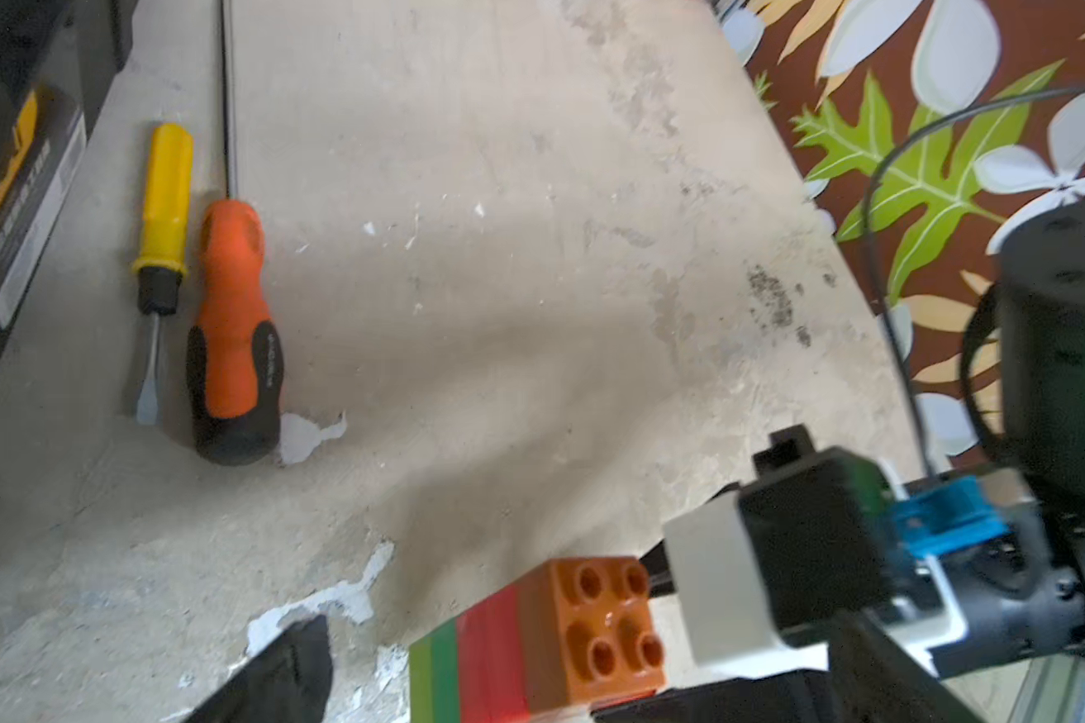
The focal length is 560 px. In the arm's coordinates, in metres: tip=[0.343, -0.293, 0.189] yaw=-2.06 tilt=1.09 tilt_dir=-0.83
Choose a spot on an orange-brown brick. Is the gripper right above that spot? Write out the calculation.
Orange-brown brick: at (589, 644)
Where the gripper would land: (354, 668)
Error right in the picture ≈ 0.025 m
Error up in the picture ≈ 0.003 m
Picture right, in the arm's axes = (cos(yaw), sin(yaw)) = (cos(-2.06), sin(-2.06)) = (-0.470, -0.883)
Picture up, in the arm's axes = (-sin(yaw), cos(yaw)) = (0.883, -0.470)
Move = error right * picture right + error up * picture up = 0.025 * (-0.470, -0.883) + 0.003 * (0.883, -0.470) = (-0.009, -0.023) m
Goal = tip + move = (0.343, -0.293) + (-0.009, -0.023) = (0.334, -0.316) m
Length of the move = sqrt((-0.009)^2 + (-0.023)^2) = 0.025 m
Lined up (within 0.02 m)? 0.025 >= 0.02, so no
